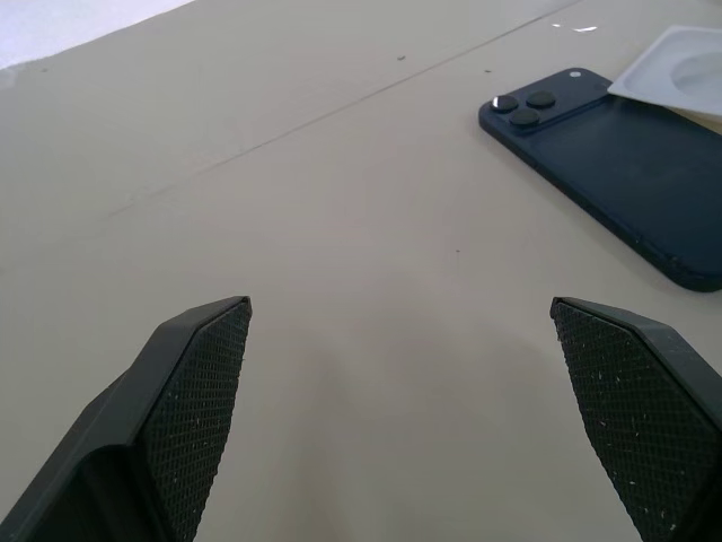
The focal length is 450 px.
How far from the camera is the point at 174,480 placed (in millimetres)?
63

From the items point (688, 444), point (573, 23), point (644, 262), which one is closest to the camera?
point (688, 444)

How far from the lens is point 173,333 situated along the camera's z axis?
7.3 cm

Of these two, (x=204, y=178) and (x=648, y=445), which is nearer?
(x=648, y=445)

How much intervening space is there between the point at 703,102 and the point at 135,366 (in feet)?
0.92

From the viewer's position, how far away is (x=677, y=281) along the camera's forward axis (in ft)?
0.55

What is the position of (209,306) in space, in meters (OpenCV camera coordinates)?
(-0.031, 0.007, 0.092)

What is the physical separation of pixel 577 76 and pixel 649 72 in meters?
0.04

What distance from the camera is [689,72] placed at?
24.5 centimetres

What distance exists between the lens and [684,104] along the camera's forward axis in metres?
0.23

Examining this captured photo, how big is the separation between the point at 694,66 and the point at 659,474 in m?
0.28

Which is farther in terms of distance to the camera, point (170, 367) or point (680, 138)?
point (680, 138)

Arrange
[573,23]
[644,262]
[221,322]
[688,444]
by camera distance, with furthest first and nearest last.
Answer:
[573,23], [644,262], [221,322], [688,444]

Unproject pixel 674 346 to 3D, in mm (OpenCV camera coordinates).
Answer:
(49, 12, 70)

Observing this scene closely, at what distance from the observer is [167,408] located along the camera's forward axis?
6.1 cm

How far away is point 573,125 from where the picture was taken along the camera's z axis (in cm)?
23.3

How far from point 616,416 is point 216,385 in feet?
0.23

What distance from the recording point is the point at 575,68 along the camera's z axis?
0.873 ft

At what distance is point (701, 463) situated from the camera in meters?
0.06

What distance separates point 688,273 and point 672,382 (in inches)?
5.04

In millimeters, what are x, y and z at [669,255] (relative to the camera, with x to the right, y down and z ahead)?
(119, -7, 170)

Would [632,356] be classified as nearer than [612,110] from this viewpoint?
Yes

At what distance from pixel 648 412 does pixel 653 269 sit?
12.9cm
